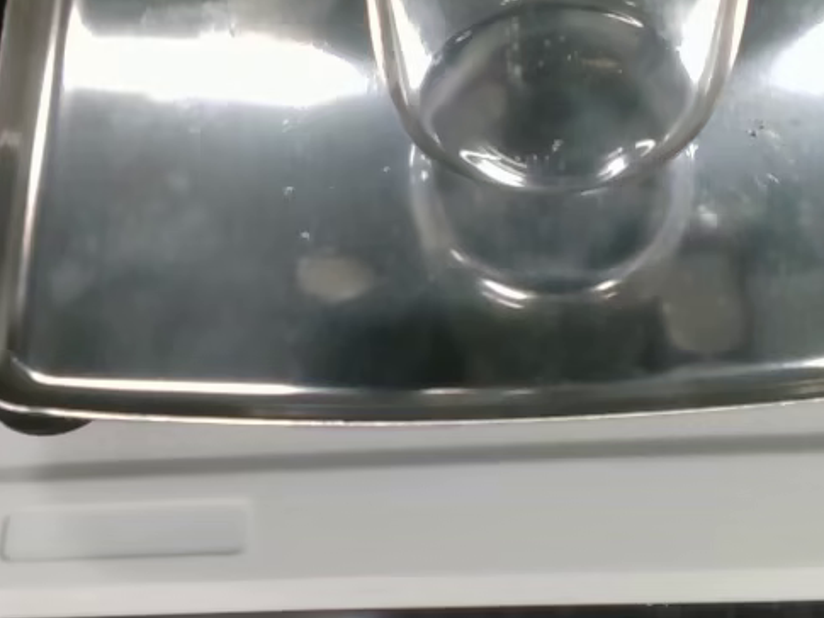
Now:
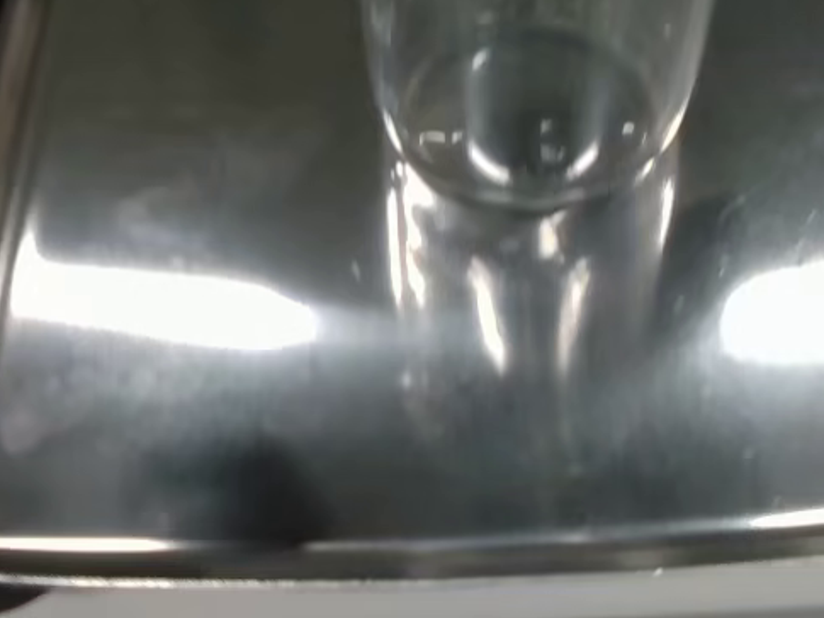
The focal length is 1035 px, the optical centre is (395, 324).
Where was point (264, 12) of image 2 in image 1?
out of view
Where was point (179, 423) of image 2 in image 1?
[201, 280]
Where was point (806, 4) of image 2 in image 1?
out of view
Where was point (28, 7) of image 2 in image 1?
out of view
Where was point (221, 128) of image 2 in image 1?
out of view
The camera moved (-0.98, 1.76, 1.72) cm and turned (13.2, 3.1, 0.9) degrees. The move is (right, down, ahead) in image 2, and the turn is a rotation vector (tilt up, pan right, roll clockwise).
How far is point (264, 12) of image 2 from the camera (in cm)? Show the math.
Match in image 1: out of view, so can't triangulate
Depth ~ 19.1 cm
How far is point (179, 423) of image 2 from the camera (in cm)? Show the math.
Match in image 1: (201, 280)
Lens distortion: small
Without the rotation = (201, 280) rotated by (-13.2, -3.1, -0.9) degrees = (139, 525)
Shift in y = 525 - 423 = 102 px
Pixels from centre = 525 - 324 = 201 px
Depth = (focal length * move down - pixels from centre * move ahead) / shift = (1035 * 1.76 - 201 * 1.72) / 102 = (1821.6 - 345.72) / 102 = 1475.88 / 102 = 14.5 cm
